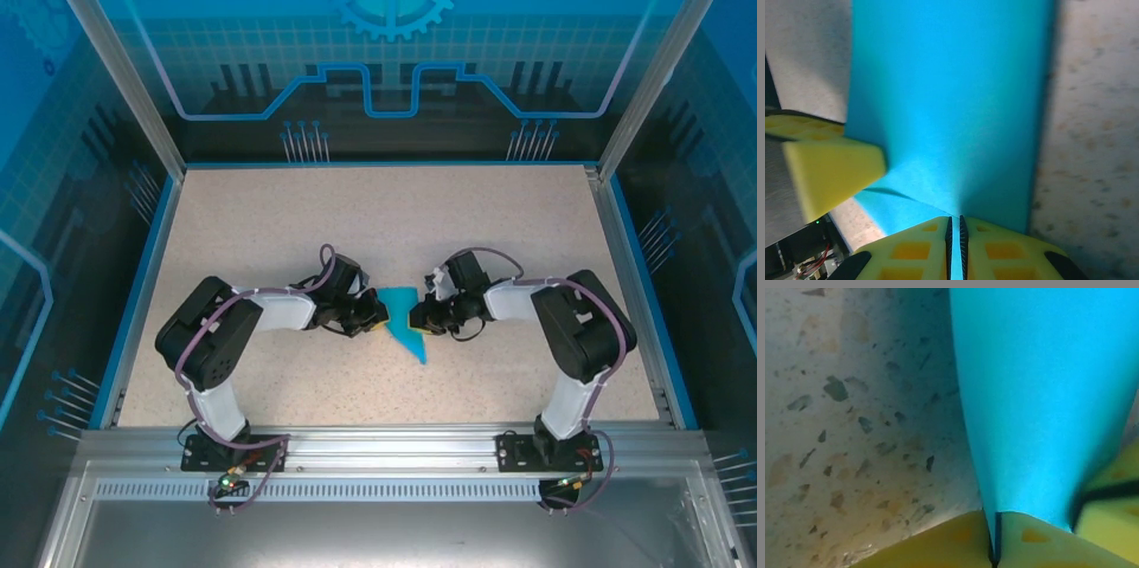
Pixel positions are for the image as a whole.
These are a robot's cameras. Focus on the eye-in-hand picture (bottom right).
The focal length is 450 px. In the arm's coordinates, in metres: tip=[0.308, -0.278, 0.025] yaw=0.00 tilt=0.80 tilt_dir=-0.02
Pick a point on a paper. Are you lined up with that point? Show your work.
Paper: pixel (1060, 289)
Where the gripper would land, going straight down: (950, 500)
Offset right in the image ≈ 0.033 m
Offset up in the image ≈ 0.042 m
Image right, in the arm's axes = (cos(yaw), sin(yaw)) = (cos(0.00), sin(0.00)) = (1.000, 0.000)
Image up, in the arm's axes = (-sin(yaw), cos(yaw)) = (0.000, 1.000)
Move = offset right · image right + offset up · image up = 0.033 · (1.000, 0.000) + 0.042 · (0.000, 1.000) = (0.033, 0.042) m
New position = tip + move = (0.308, -0.278) + (0.033, 0.042) = (0.341, -0.236) m
Distance to move = √(0.033² + 0.042²) = 0.053 m
Lined up (within 0.02 m)? 0.053 ≥ 0.02, so no
